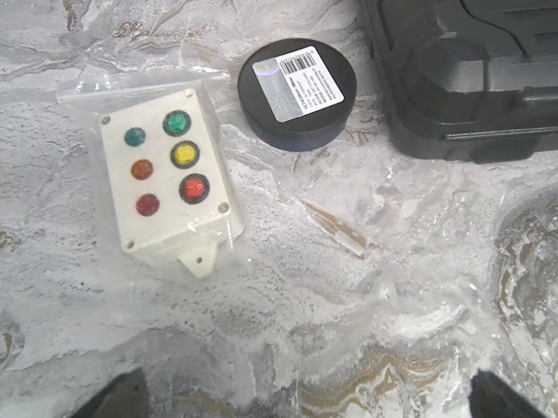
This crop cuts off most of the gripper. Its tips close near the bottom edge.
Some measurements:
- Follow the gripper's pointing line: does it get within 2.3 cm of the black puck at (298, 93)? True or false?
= False
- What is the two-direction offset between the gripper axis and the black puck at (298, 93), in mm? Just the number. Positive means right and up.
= -6, 39
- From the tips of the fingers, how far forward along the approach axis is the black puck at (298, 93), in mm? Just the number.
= 180
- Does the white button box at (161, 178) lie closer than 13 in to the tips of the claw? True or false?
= True
